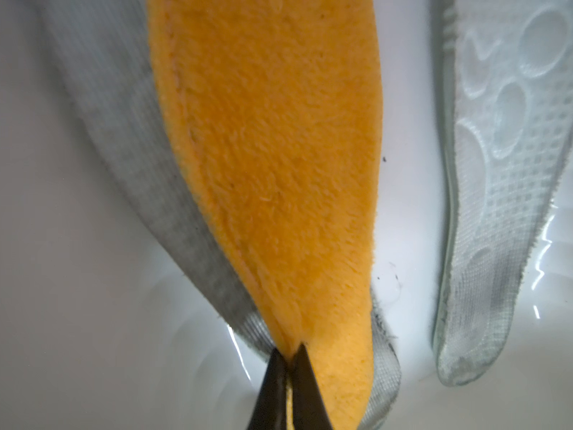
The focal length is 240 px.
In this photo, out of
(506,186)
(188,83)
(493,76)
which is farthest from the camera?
(506,186)

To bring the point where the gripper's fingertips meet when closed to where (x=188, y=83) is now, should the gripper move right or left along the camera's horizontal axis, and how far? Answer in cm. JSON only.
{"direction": "left", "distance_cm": 2.8}

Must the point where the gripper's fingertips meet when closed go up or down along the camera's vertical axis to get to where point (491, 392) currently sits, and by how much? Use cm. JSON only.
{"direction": "down", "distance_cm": 5.6}

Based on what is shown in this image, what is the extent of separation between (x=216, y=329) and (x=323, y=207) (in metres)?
0.069

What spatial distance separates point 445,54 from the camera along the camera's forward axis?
9.6 cm

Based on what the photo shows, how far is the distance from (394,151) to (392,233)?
0.121 feet

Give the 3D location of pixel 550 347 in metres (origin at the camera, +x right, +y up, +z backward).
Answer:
(0.180, -0.084, -0.157)

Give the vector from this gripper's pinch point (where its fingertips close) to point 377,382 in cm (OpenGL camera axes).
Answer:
(5.0, -3.9, -4.2)

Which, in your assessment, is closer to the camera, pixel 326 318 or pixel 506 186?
pixel 326 318

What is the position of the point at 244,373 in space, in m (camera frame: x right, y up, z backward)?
(-0.021, -0.074, -0.119)

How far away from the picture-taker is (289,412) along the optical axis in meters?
0.067

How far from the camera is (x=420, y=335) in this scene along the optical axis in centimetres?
14.7

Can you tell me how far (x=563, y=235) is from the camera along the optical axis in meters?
0.146

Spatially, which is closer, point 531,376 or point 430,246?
point 430,246

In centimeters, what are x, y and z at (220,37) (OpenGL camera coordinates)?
(-1.7, 4.4, -6.5)

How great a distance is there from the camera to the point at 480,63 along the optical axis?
0.102m

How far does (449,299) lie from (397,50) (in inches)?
5.14

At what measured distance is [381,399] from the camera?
0.139 m

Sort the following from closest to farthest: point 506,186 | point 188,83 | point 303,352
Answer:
point 188,83 → point 303,352 → point 506,186

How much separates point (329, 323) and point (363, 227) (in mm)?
38

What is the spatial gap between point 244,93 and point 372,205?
0.061 m

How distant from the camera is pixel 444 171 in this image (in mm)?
114

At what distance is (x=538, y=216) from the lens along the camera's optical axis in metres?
0.140

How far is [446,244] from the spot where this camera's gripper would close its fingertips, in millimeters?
99

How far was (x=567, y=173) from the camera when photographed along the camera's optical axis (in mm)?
136

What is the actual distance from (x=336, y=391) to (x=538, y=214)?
152mm
